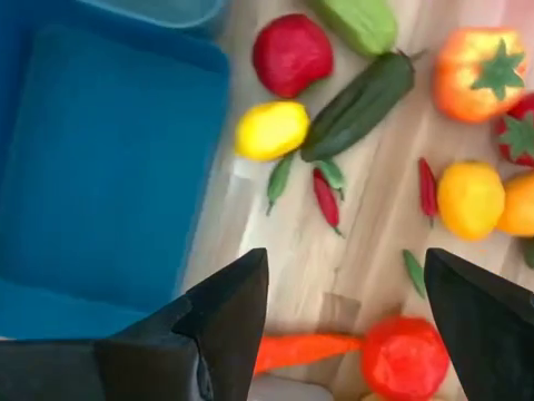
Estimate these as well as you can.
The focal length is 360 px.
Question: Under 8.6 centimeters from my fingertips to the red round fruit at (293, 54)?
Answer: no

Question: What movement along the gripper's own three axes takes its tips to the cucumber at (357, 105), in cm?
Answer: 2.7 centimeters to the right, then 3.0 centimeters up, then 22.6 centimeters forward

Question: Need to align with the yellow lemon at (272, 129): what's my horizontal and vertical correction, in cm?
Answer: 4.5 centimeters to the left, then 1.2 centimeters up

